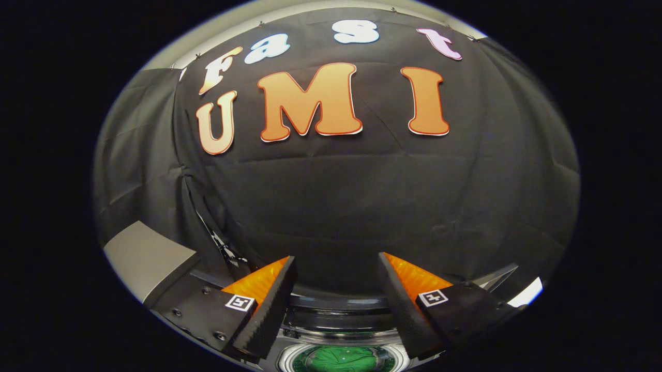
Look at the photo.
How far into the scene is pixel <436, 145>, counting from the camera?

51.9 centimetres.

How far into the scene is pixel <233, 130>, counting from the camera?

61.7 centimetres.

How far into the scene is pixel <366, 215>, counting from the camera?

66.4 centimetres.

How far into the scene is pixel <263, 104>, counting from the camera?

55.0 centimetres.

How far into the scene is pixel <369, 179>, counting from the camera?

60.8 centimetres.

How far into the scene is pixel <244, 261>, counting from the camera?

112.2 centimetres.

